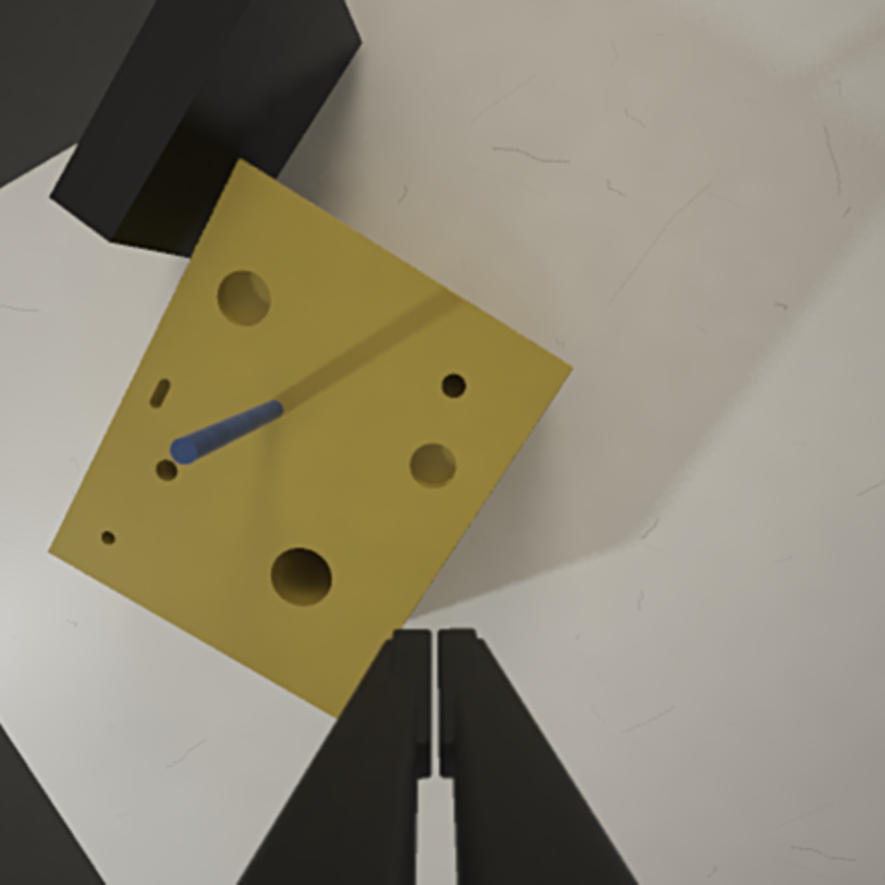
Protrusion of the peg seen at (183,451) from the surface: 6.6 cm
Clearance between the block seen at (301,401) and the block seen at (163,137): 1.2 cm
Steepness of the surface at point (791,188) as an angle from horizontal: 0 deg
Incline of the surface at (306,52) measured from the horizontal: 90 deg
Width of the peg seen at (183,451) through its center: 0.7 cm
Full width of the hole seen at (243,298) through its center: 1.8 cm
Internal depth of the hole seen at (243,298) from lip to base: 0.6 cm
